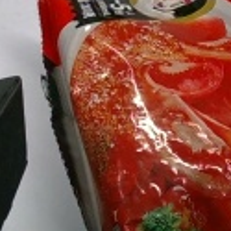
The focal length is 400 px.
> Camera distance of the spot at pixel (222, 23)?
about 16.7 cm
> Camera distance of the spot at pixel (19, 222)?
about 15.9 cm
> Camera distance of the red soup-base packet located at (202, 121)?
about 13.5 cm
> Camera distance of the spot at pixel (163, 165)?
about 12.6 cm
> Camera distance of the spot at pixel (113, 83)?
about 14.4 cm
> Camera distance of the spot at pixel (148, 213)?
about 11.9 cm
